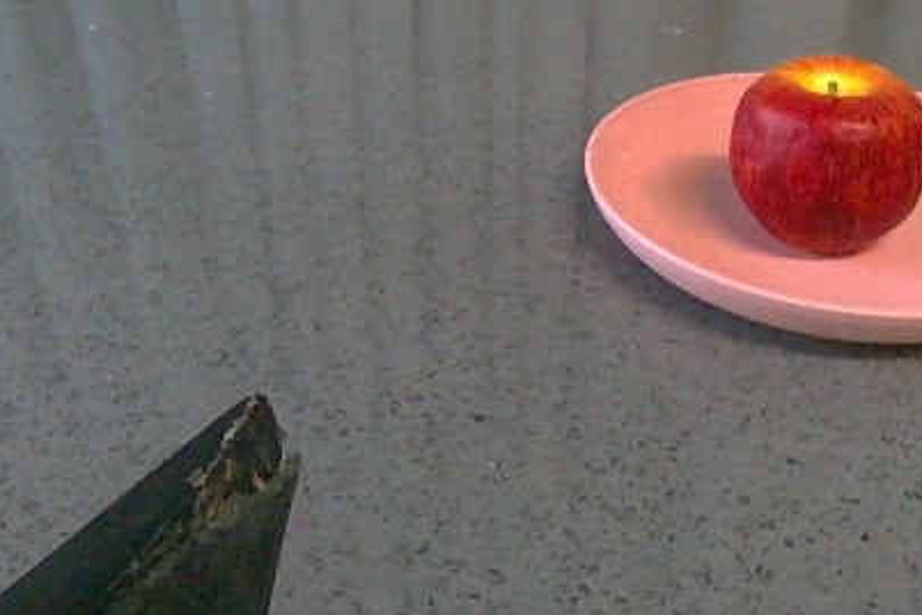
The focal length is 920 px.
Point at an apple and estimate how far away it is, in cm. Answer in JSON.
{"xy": [829, 134], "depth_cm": 30.7}
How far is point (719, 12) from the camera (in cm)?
63.6
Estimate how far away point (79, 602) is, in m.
0.07
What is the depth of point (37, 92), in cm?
48.6
